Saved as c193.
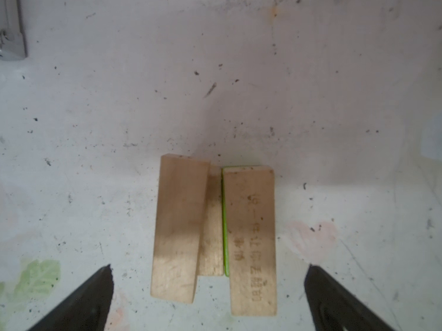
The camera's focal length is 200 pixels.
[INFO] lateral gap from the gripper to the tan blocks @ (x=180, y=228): 14 mm left
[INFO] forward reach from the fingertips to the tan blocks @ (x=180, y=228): 18 mm
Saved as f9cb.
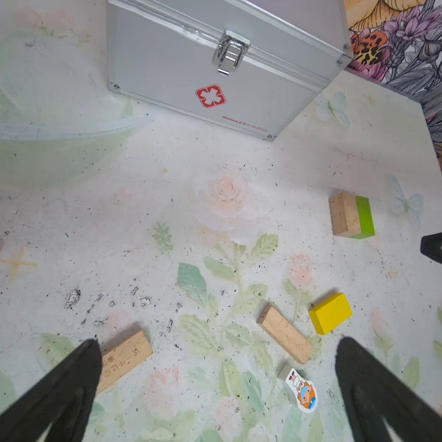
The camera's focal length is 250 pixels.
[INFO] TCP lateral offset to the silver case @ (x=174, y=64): 49 mm left
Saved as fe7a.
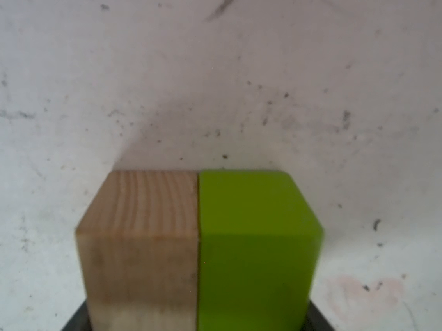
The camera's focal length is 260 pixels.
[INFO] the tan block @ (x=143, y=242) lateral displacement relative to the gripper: 12 mm left
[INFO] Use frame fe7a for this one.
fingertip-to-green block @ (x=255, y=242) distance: 46 mm
